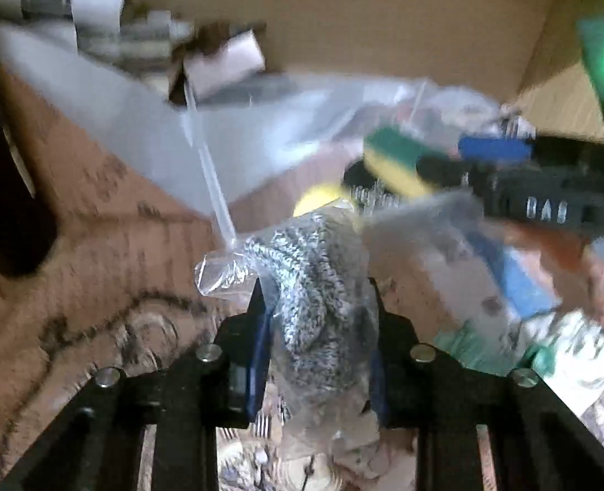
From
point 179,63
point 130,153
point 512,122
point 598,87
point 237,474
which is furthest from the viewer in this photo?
point 512,122

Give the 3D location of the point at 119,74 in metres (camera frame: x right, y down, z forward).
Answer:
(-0.140, -0.123, 0.207)

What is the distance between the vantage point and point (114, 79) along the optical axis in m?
0.205

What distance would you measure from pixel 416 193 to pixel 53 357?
0.257 metres

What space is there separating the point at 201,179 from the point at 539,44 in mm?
536

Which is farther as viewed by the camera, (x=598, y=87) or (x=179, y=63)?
(x=179, y=63)

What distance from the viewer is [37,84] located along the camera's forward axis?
0.159 m

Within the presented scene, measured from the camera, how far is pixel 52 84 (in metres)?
0.168

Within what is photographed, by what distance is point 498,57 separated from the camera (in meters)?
0.396

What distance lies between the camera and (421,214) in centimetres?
21.2

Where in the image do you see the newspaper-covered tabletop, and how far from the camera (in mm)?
(56, 288), 196 mm

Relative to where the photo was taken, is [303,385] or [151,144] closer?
[303,385]

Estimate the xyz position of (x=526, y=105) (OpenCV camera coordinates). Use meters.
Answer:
(0.368, -0.218, 0.437)

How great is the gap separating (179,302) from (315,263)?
12.8 centimetres

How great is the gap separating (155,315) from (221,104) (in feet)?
0.604

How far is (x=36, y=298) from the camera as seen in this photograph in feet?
0.617

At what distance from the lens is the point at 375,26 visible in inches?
13.48

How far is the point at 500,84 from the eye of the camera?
435 mm
